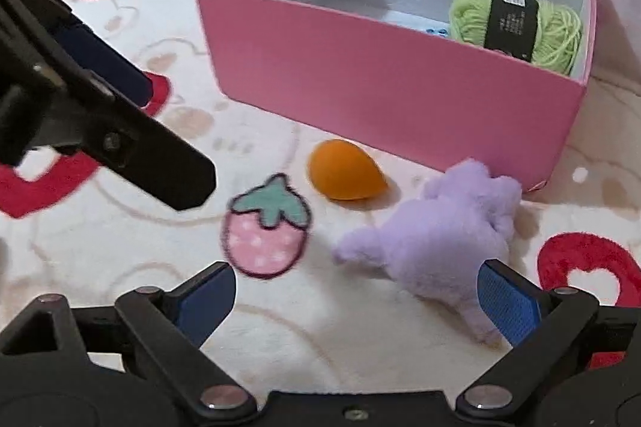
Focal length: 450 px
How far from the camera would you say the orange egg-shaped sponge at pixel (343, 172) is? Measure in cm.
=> 28.6
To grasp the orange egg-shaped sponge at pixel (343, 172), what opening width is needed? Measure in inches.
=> 1.6
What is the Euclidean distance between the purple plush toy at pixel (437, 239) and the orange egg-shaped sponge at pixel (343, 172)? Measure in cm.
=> 7.9
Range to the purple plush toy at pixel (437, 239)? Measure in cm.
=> 23.8
